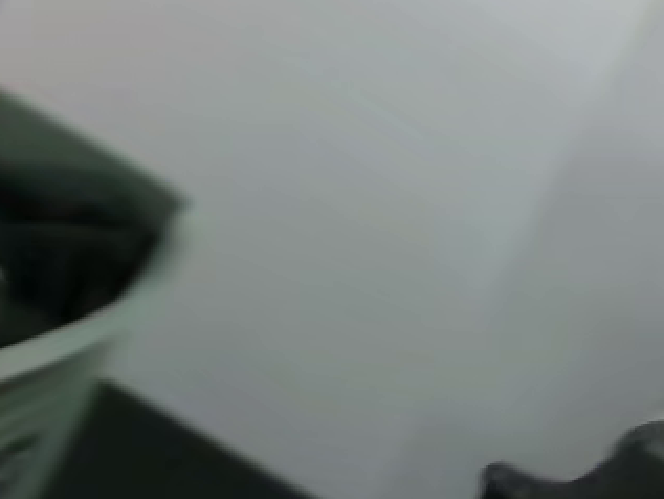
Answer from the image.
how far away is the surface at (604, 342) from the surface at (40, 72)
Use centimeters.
I'd say 39.5 cm.
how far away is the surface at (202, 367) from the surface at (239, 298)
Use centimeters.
I'd say 5.3 cm.
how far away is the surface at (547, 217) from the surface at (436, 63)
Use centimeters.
I'd say 11.7 cm.
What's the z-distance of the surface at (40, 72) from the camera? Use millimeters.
Around 808 mm.
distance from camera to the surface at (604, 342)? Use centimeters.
81.5 cm.
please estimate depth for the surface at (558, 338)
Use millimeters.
816 mm.
